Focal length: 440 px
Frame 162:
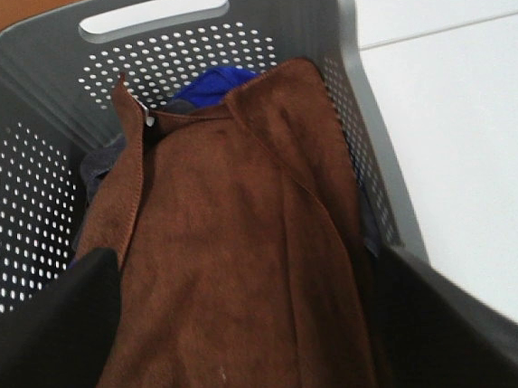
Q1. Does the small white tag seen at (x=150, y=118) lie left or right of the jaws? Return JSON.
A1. {"value": "left"}

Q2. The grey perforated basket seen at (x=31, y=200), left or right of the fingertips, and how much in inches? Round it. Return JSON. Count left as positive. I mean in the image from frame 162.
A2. {"left_in": 6}

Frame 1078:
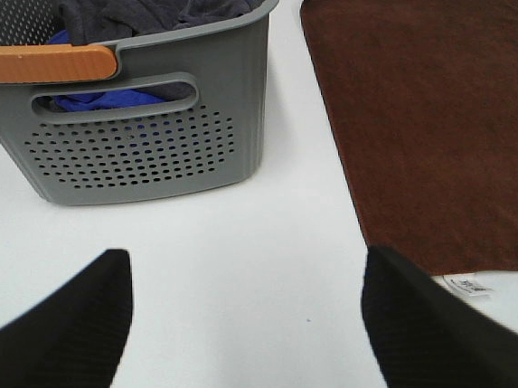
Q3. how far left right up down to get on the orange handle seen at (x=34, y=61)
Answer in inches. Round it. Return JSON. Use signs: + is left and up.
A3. {"left_in": 5, "up_in": 1}

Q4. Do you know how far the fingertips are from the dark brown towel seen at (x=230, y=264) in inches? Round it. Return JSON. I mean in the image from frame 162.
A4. {"value_in": 6}

